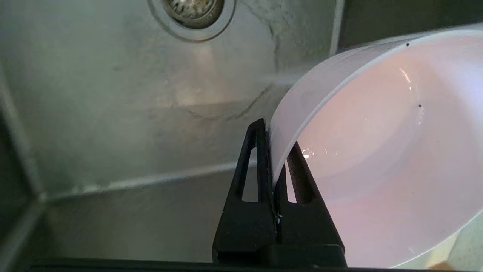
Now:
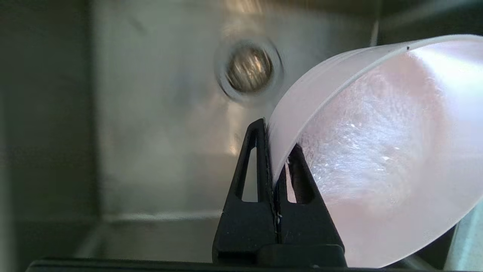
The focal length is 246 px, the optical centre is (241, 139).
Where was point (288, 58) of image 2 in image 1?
out of view
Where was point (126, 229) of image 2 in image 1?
[75, 206]
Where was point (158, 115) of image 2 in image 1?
[83, 65]
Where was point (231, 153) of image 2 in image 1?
[188, 104]
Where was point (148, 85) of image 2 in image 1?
[58, 23]
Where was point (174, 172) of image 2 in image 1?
[120, 134]
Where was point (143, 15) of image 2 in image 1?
out of view
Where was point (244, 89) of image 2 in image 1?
[193, 20]
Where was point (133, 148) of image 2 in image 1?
[59, 111]
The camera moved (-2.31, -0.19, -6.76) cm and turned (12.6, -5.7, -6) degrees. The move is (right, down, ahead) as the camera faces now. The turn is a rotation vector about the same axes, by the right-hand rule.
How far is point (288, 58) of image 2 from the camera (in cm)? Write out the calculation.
Match in image 1: out of view, so can't triangulate
Depth by eye ≈ 45.0 cm
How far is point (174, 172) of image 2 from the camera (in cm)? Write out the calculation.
Match in image 1: (120, 134)
Lens distortion: small
Corrected for the turn = (120, 134) rotated by (-12.6, 5.7, 6) degrees = (146, 177)
Shift in x = 146 − 174 = -28 px
Pixels from centre = 146 − 241 = -95 px
Depth = (focal length × move right − pixels from centre × move ahead) ÷ shift = (246 × (-2.31) − (-95) × (-6.76)) ÷ (-28) = (-568.26 − 642.2) ÷ (-28) = -1210.46 ÷ (-28) = 43.2 cm
